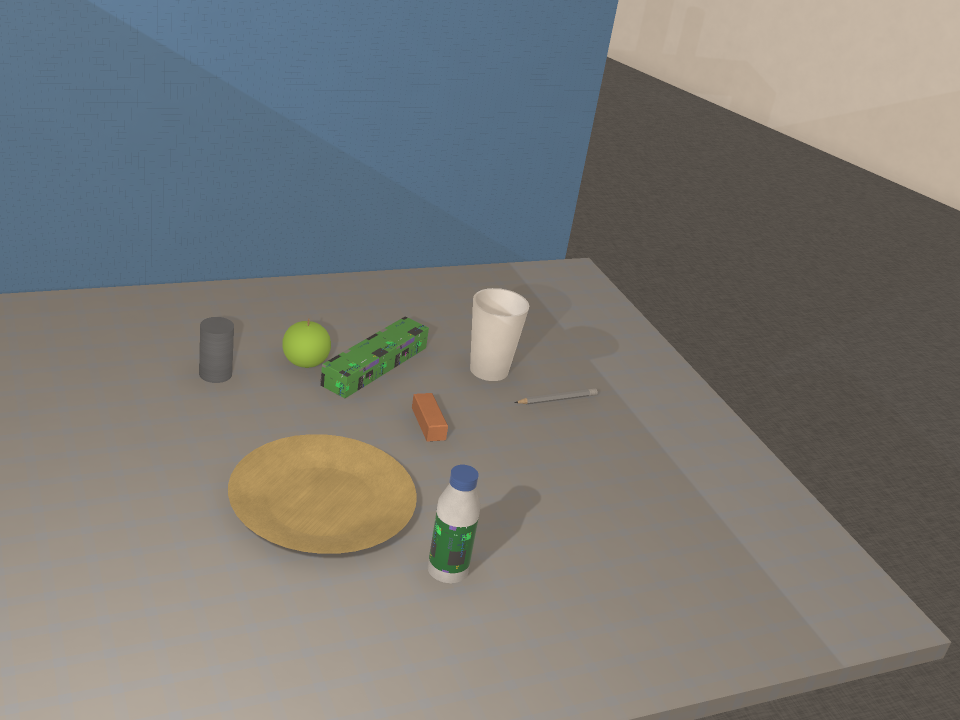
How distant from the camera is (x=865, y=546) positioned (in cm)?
251.7

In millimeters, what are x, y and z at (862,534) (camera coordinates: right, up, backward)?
(828, -378, -2551)

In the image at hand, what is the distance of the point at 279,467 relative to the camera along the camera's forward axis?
56.41 inches

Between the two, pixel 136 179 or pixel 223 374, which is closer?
pixel 223 374

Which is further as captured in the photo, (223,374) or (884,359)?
(884,359)

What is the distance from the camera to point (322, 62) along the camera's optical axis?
5.858 feet

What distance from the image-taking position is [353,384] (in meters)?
1.593

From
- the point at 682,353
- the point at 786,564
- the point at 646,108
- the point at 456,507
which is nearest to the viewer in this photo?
the point at 456,507

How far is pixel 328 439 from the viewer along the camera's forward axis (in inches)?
58.21

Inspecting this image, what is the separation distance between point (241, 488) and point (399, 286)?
0.585m

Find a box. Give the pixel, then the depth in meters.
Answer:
(373, 357), 1.620 meters

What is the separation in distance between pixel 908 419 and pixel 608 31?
1.524m

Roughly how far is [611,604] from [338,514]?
0.333 m

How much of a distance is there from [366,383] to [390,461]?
0.194 m

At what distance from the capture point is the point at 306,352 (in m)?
1.603

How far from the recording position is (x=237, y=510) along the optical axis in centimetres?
133.9

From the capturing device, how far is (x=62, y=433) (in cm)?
144.0

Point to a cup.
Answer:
(495, 331)

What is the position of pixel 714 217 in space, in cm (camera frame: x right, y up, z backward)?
(77.4, 47.1, -388.9)
